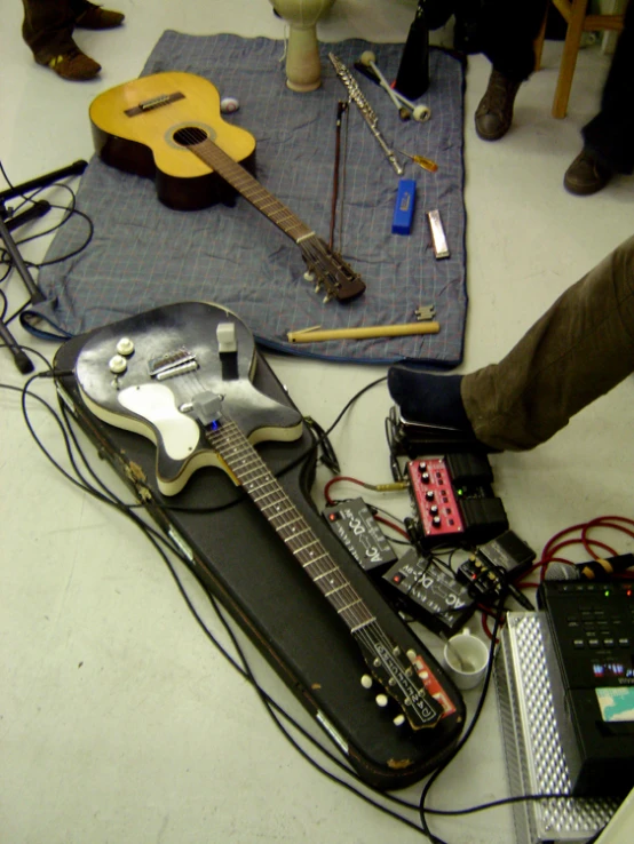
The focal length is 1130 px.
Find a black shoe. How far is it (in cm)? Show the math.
Pixel: (496, 108)
Edges: (486, 140), (504, 76)
Size in pixels = √((504 - 486)² + (140 - 76)²) = 66 px
True size ≈ 16.5 cm
Depth = focal length × true size / size in pixels = 1130 × 16.5 / 66 = 282.5 cm
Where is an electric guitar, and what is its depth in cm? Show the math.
Pixel: (223, 429)
Edges: (127, 319), (440, 717)
Size in pixels = √((440 - 127)² + (717 - 319)²) = 506 px
True size ≈ 91.8 cm
Depth = focal length × true size / size in pixels = 1130 × 91.8 / 506 = 205.0 cm
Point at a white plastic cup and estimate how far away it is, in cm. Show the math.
Pixel: (468, 658)
Edges: (465, 628), (468, 687)
Size in pixels = √((468 - 465)² + (687 - 628)²) = 59 px
True size ≈ 10.0 cm
Depth = focal length × true size / size in pixels = 1130 × 10.0 / 59 = 191.5 cm
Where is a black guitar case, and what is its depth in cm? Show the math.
Pixel: (278, 589)
Edges: (72, 339), (429, 771)
Size in pixels = √((429 - 72)² + (771 - 339)²) = 560 px
True size ≈ 94.3 cm
Depth = focal length × true size / size in pixels = 1130 × 94.3 / 560 = 190.3 cm
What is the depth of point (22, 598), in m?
2.022
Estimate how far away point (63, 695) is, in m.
1.921
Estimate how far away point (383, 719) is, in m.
1.788
